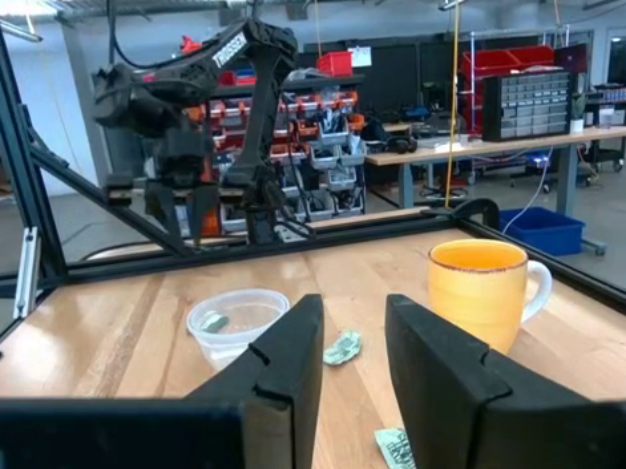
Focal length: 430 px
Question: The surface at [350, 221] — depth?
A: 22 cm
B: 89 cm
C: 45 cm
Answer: B

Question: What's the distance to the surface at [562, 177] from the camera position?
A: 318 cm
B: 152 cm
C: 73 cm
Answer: A

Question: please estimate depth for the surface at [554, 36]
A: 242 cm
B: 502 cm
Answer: B

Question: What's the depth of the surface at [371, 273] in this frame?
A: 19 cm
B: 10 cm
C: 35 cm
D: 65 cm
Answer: D

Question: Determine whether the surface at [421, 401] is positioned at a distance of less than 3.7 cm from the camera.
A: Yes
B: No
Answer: B

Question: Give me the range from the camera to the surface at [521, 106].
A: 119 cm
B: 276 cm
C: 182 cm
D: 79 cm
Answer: B

